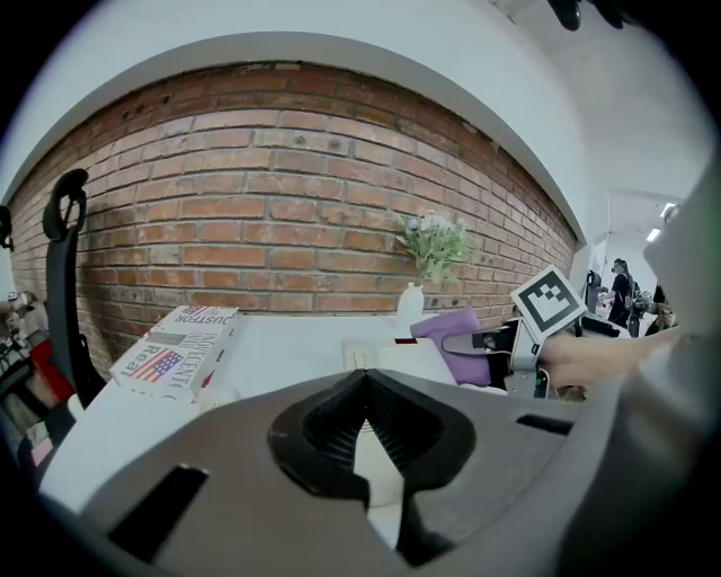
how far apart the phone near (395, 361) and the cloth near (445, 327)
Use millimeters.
Approximately 96 millimeters
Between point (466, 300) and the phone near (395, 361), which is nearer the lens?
The phone near (395, 361)
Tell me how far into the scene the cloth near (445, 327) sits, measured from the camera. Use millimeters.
Approximately 249 millimeters
